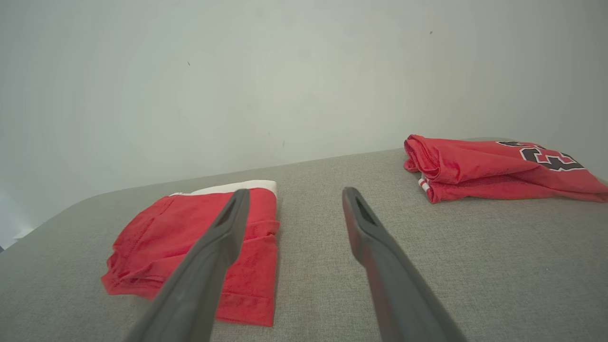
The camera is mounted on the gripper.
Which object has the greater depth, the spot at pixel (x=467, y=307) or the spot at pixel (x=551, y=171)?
the spot at pixel (x=551, y=171)
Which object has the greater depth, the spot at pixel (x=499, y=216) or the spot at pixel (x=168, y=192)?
the spot at pixel (x=168, y=192)
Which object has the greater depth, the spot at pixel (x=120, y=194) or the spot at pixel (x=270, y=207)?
the spot at pixel (x=120, y=194)
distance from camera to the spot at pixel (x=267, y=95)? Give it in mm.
approximately 598 mm
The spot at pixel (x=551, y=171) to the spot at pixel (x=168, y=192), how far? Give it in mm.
approximately 607 mm
